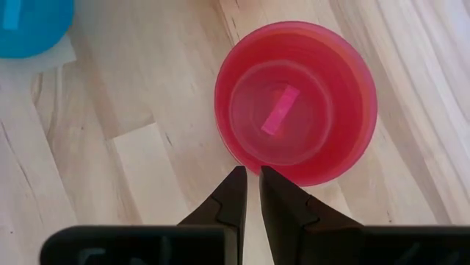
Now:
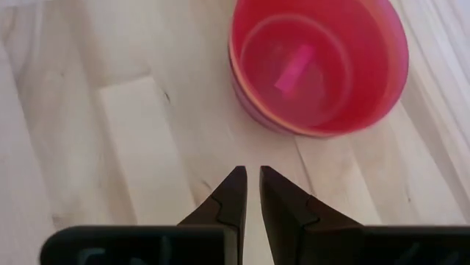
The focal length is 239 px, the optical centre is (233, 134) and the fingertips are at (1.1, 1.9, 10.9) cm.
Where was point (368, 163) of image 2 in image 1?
[352, 191]
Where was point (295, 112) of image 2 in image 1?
[282, 150]
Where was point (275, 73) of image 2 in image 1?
[263, 116]
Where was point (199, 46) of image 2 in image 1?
[195, 93]
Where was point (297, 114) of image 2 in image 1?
[283, 152]
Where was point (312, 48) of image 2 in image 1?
[298, 90]
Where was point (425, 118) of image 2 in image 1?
[411, 145]
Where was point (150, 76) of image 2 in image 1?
[154, 123]
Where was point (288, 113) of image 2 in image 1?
[276, 151]
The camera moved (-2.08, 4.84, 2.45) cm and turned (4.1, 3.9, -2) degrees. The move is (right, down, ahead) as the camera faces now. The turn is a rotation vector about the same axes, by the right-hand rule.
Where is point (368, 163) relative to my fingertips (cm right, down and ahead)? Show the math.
Match in image 1: (352, 191)
Lens distortion: small
With the camera's turn undone = (352, 191) rotated by (-4.1, -3.9, 2) degrees = (332, 211)
Shift in y = 211 - 163 = 48 px
Pixels from centre = 211 - 134 = 77 px
Depth = (focal length · move down - pixels from centre · move ahead) / shift = (239 · 4.84 - 77 · 2.45) / 48 = (1156.76 - 188.65) / 48 = 968.11 / 48 = 20.2 cm
Right of the camera = (x - centre x) · depth / focal length = (368 - 233) · 20.2 / 239 = 11.4 cm
Down from the camera = (y - centre y) · depth / focal length = (163 - 134) · 20.2 / 239 = 2.5 cm
Offset = (right, down, depth) - fingertips = (11.4, 2.5, 20.2) - (1.1, 1.9, 10.9) = (10.3, 0.6, 9.3) cm
Between the fingers? no
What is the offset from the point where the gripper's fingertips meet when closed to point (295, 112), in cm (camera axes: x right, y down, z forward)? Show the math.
Match in image 1: (282, 150)
Lens distortion: small
With the camera's turn undone = (282, 150) rotated by (-4.1, -3.9, 2) degrees = (265, 168)
Shift in y = 168 - 112 = 56 px
Pixels from centre = 168 - 134 = 34 px
Depth = (focal length · move down - pixels from centre · move ahead) / shift = (239 · 4.84 - 34 · 2.45) / 56 = (1156.76 - 83.3) / 56 = 1073.46 / 56 = 19.2 cm
Right of the camera = (x - centre x) · depth / focal length = (295 - 233) · 19.2 / 239 = 5.0 cm
Down from the camera = (y - centre y) · depth / focal length = (112 - 134) · 19.2 / 239 = -1.8 cm
Offset = (right, down, depth) - fingertips = (5.0, -1.8, 19.2) - (1.1, 1.9, 10.9) = (3.9, -3.7, 8.3) cm
Between the fingers? no
